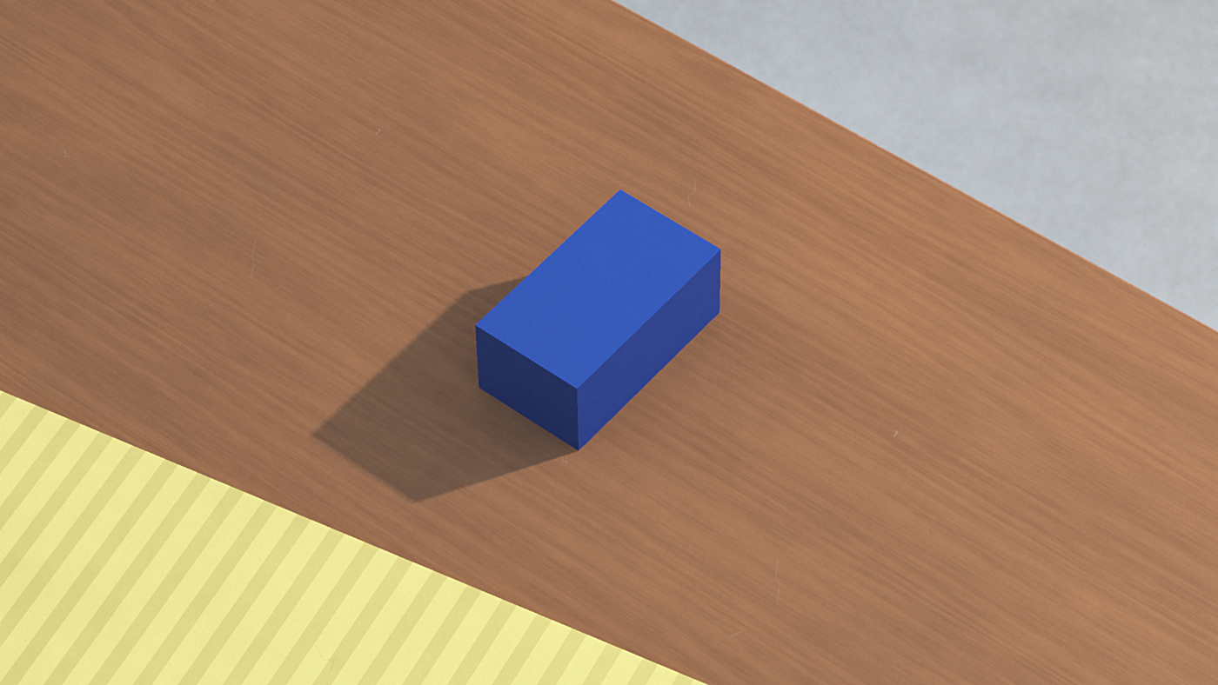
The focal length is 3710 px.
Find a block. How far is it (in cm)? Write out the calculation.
Position in the image: (598, 319)
Opposite edges: (508, 406), (687, 230)
Size in pixels = sqrt((687 - 508)**2 + (406 - 230)**2) = 251 px
True size ~ 6.5 cm
Depth = focal length * true size / size in pixels = 3710 * 6.5 / 251 = 96.1 cm
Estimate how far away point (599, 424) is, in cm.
93.9
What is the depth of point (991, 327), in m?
0.96
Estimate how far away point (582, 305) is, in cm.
93.4
